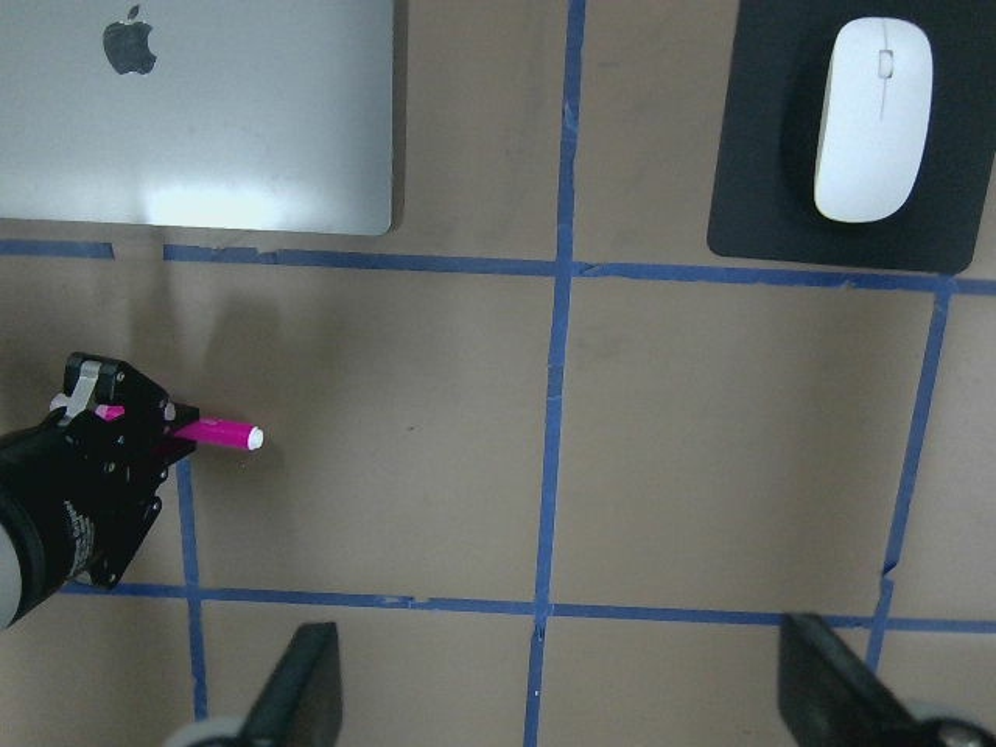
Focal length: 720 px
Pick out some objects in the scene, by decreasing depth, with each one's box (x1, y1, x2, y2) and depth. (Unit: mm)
- black mouse pad: [708, 0, 996, 274], 437 mm
- silver laptop: [0, 0, 394, 235], 421 mm
- white computer mouse: [814, 17, 934, 223], 399 mm

